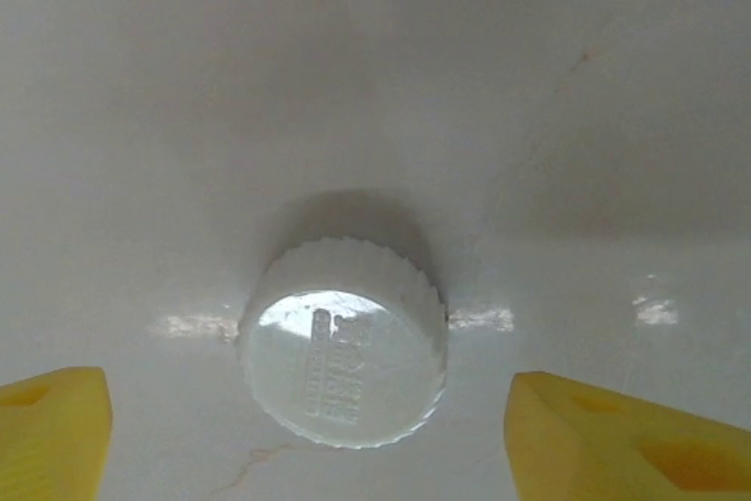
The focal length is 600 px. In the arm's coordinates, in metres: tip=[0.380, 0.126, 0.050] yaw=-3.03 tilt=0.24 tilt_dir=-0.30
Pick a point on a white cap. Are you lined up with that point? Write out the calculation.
White cap: pixel (344, 324)
Where the gripper would land: (331, 325)
Gap right in the image: about 0.003 m
Gap up in the image: about 0.001 m
Image right, in the arm's axes = (cos(yaw), sin(yaw)) = (cos(-3.03), sin(-3.03)) = (-0.994, -0.111)
Image up, in the arm's axes = (-sin(yaw), cos(yaw)) = (0.111, -0.994)
Move = gap right * image right + gap up * image up = 0.003 * (-0.994, -0.111) + 0.001 * (0.111, -0.994) = (-0.003, -0.001) m
New position = tip + move = (0.380, 0.126) + (-0.003, -0.001) = (0.377, 0.125) m
Length of the move = sqrt((-0.003)^2 + (-0.001)^2) = 0.003 m
Lined up (within 0.02 m)? 0.003 < 0.02, so yes
